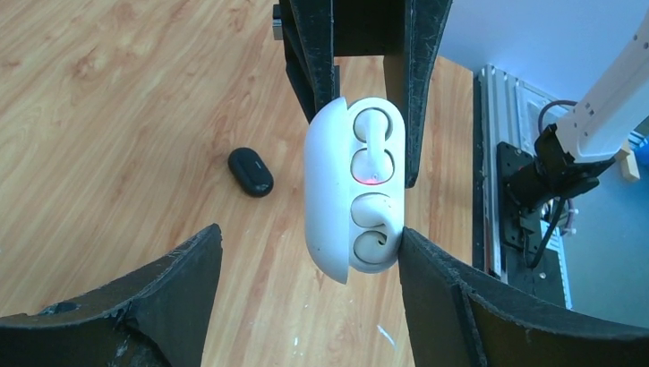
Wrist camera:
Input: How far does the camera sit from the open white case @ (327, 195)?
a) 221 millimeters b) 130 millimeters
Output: b) 130 millimeters
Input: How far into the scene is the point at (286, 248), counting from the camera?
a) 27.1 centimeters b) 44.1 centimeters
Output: b) 44.1 centimeters
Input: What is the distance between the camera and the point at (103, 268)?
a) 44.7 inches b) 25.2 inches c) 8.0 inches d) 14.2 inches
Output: d) 14.2 inches
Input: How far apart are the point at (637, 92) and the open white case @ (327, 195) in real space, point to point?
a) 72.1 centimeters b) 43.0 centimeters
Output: b) 43.0 centimeters
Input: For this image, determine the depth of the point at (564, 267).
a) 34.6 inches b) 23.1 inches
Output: b) 23.1 inches
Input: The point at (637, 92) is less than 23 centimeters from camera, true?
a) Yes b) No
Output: b) No
